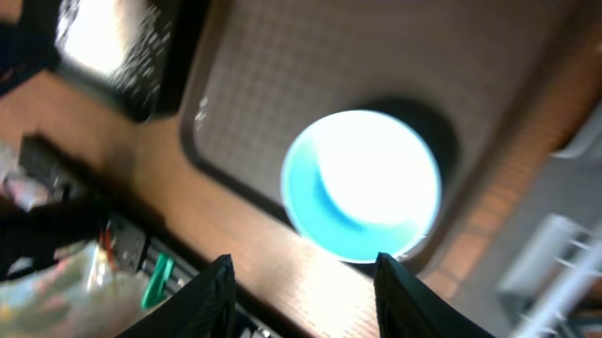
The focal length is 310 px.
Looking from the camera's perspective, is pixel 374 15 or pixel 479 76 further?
pixel 374 15

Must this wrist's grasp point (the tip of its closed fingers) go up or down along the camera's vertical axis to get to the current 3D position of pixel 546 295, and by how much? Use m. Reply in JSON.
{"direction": "down", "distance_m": 0.034}

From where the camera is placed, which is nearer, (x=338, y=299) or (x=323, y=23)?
(x=323, y=23)

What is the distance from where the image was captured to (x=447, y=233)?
252mm

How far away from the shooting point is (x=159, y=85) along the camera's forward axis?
31.5cm

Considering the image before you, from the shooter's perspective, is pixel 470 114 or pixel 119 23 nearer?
pixel 470 114

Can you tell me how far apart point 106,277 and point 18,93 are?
35.3 cm

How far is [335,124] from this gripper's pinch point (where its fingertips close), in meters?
0.16

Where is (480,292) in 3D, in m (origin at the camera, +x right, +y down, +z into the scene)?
(0.134, 0.092, 0.223)

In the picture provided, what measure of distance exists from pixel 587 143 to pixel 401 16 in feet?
0.52

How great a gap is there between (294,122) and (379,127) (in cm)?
9.5

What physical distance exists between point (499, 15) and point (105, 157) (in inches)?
18.79

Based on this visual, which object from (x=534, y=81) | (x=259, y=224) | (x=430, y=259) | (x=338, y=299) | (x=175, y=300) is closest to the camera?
(x=175, y=300)

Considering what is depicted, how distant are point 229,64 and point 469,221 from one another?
0.27 meters

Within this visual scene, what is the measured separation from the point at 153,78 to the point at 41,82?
24.7 centimetres

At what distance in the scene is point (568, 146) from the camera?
211 millimetres

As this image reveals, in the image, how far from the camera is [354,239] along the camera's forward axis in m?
0.27

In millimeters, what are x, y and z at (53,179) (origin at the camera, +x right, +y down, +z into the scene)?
(-361, 18, 446)

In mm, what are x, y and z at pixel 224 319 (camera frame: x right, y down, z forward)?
(-20, 42, 84)

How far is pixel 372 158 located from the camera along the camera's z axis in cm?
26.7

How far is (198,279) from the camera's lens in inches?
2.94

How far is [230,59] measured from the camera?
0.32 metres

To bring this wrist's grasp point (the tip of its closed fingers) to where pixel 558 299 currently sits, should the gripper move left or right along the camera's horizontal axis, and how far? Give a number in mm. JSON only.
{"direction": "right", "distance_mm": 128}

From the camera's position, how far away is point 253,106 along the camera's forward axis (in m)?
0.32

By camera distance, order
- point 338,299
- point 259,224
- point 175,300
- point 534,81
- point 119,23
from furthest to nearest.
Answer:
1. point 119,23
2. point 259,224
3. point 338,299
4. point 534,81
5. point 175,300

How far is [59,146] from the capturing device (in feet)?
1.54

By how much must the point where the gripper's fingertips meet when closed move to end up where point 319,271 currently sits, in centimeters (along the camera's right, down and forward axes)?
(2.2, 7.2, 21.6)
